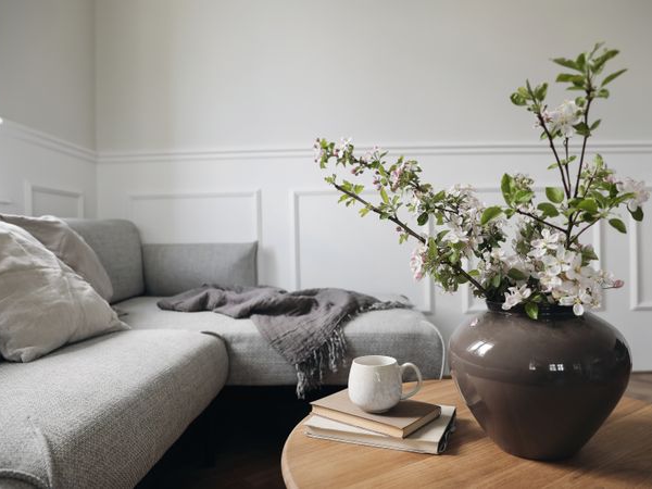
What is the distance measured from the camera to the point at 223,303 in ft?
6.05

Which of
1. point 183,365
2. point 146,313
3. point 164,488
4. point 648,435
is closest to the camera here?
point 648,435

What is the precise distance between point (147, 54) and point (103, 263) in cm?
129

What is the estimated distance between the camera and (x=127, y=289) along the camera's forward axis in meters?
2.12

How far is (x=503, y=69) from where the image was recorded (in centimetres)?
250

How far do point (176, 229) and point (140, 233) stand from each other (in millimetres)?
218

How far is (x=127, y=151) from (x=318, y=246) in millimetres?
1189

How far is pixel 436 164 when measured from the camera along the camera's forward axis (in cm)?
250

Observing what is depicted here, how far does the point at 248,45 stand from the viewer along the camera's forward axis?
8.41 feet

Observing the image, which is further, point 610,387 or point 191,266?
point 191,266

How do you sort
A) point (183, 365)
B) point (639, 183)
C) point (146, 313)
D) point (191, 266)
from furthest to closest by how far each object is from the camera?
point (191, 266), point (146, 313), point (183, 365), point (639, 183)

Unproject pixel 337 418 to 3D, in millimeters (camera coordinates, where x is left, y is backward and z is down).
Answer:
(-18, -736, 275)

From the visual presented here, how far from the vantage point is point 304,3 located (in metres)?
2.54

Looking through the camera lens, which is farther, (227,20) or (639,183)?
(227,20)

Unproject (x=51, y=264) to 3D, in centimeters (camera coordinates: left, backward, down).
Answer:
(73, -127, 5)

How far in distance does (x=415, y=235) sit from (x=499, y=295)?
153 millimetres

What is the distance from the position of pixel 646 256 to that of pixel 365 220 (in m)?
1.51

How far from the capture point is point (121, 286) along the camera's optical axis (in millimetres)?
2068

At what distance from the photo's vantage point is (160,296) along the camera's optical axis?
2292mm

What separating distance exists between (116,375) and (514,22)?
8.43 feet

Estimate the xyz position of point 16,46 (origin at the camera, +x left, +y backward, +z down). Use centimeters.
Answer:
(134, -206, -86)

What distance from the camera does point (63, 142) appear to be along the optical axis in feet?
7.67

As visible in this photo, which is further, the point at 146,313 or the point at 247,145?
the point at 247,145
